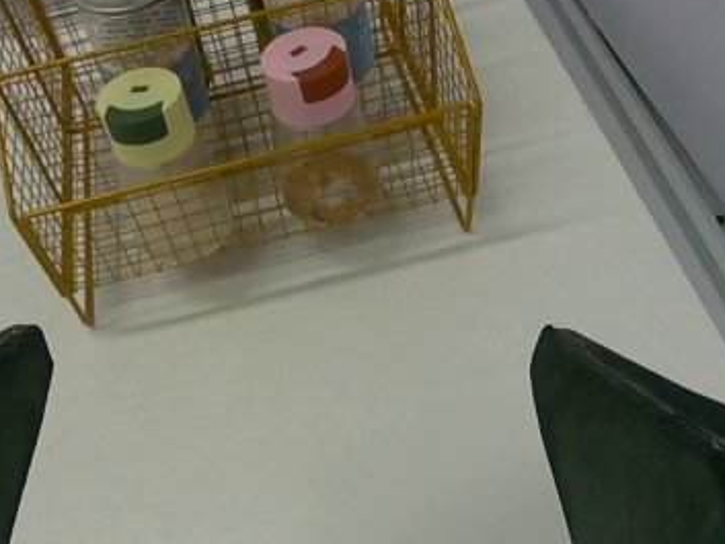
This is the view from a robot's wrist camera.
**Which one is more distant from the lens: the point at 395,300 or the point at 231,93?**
The point at 231,93.

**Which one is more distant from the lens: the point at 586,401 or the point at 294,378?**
The point at 294,378.

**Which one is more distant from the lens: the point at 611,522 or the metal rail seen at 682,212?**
The metal rail seen at 682,212.

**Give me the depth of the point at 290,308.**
50.0 centimeters.

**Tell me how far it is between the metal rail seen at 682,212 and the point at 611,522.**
46.1 centimeters.

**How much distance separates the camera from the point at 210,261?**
52.3 centimeters.

